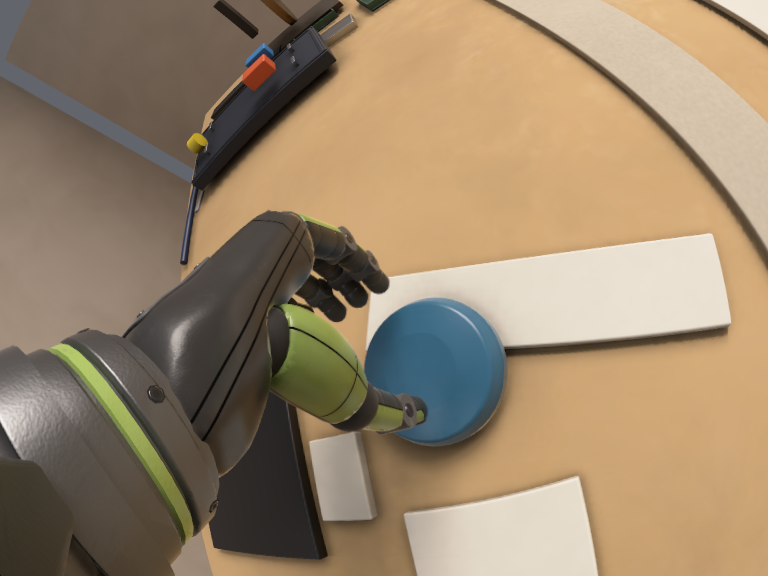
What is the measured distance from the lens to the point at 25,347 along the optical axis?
740 mm

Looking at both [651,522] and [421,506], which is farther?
[421,506]

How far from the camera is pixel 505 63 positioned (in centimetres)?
28.5

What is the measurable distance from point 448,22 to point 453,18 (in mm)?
11

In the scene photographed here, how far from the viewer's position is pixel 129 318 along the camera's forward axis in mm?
1233

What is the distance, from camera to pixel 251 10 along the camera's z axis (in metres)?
1.259

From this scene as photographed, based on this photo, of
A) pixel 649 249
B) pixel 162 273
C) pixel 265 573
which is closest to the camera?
pixel 649 249

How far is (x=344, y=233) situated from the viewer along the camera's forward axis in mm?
180

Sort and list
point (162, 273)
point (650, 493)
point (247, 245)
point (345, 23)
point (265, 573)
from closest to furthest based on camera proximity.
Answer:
1. point (247, 245)
2. point (650, 493)
3. point (265, 573)
4. point (345, 23)
5. point (162, 273)

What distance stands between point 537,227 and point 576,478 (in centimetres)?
16.7

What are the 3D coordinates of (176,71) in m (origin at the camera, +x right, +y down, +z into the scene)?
(-1.132, -1.181, 1.372)

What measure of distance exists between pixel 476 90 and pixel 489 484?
34.0 cm

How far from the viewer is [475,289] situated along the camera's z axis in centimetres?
22.9

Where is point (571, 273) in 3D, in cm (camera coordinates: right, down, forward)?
(11.9, -0.9, 19.5)

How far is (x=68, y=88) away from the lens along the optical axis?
3.616ft

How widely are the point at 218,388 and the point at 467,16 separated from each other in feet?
1.613

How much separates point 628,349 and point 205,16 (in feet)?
6.686

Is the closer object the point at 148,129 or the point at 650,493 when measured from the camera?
the point at 650,493

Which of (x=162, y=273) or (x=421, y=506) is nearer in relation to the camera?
(x=421, y=506)

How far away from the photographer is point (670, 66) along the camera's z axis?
6.96 inches

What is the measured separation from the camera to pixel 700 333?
142 millimetres

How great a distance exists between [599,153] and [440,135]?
0.485ft

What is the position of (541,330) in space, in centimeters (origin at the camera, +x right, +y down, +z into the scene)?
(9.7, 2.6, 19.6)
